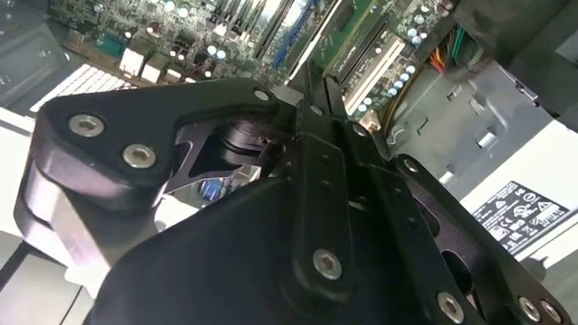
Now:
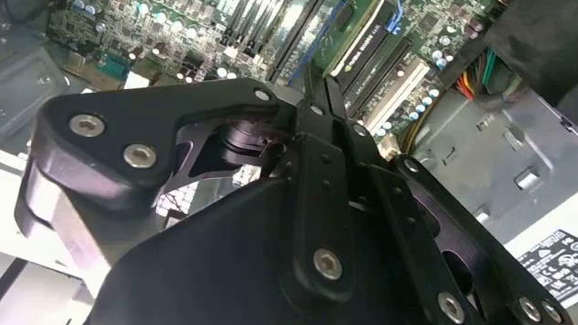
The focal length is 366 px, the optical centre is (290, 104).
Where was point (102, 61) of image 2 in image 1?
[100, 40]
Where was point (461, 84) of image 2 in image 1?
[434, 59]
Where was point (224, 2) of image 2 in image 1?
out of view
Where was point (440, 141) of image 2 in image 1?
[415, 114]
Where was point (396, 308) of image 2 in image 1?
on the gripper
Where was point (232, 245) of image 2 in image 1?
on the gripper
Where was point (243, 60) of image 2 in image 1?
[232, 37]
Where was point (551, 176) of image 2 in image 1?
[505, 133]
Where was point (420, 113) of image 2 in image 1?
[398, 89]
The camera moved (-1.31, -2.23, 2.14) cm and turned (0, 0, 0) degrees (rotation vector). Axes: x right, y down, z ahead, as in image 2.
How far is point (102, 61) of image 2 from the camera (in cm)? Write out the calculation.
In image 1: (100, 40)
Lens distortion: small
Without the rotation = (100, 40) rotated by (0, 0, 0) degrees = (100, 40)
Shift in y = 40 − 61 = -21 px
Pixels from centre = 40 − 104 = -64 px
Depth = (focal length × move down − pixels from centre × move ahead) ÷ shift = (366 × (-2.23) − (-64) × 2.14) ÷ (-21) = (-816.18 − (-136.96)) ÷ (-21) = -679.22 ÷ (-21) = 32.3 cm
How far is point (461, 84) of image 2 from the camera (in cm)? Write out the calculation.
In image 1: (434, 59)
Lens distortion: small
Without the rotation = (434, 59) rotated by (0, 0, 0) degrees = (434, 59)
Shift in x = 434 − 461 = -27 px
Pixels from centre = 434 − 290 = 144 px
Depth = (focal length × move right − pixels from centre × move ahead) ÷ shift = (366 × (-1.31) − 144 × 2.14) ÷ (-27) = (-479.46 − 308.16) ÷ (-27) = -787.62 ÷ (-27) = 29.2 cm
